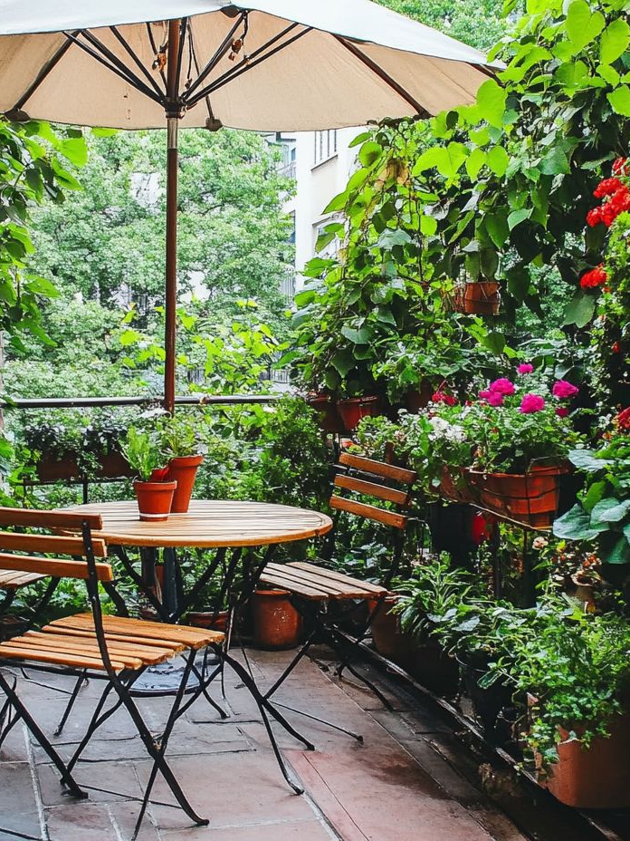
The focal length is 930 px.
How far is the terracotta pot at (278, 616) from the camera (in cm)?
416.4
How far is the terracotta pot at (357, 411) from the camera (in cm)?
437.9
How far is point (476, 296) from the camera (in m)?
3.611
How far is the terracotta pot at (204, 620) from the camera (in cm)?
412.5
